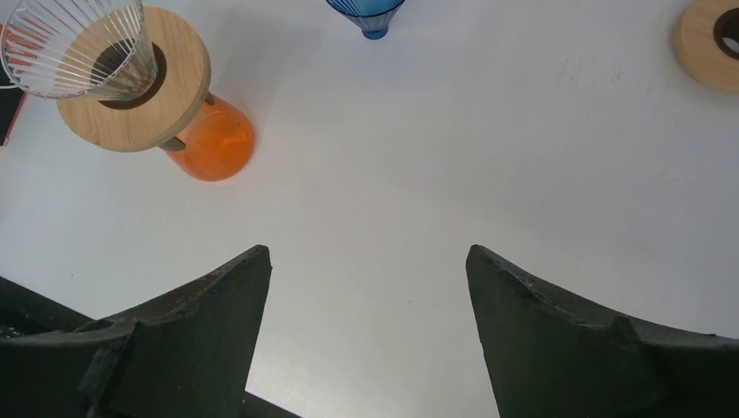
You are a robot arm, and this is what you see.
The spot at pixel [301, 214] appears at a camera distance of 39.9 centimetres.
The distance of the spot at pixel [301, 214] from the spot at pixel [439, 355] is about 19.8 centimetres.
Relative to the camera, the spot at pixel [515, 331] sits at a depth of 10.0 centimetres.
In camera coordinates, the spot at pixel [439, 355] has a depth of 36.0 centimetres.
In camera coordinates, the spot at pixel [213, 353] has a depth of 9.4 centimetres.
